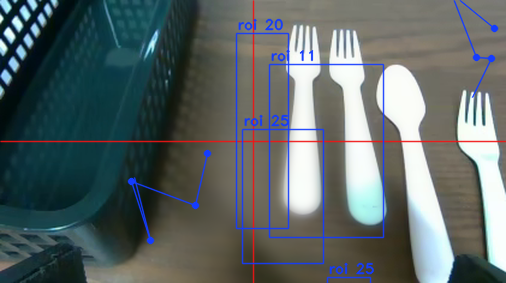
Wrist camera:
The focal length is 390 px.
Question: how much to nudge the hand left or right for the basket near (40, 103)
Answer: The lateral shift required before the jaws line up with the basket near (40, 103) is 6.2 in to the left.

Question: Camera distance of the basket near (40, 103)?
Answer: The basket near (40, 103) lies at roughly 10.7 in from the camera.

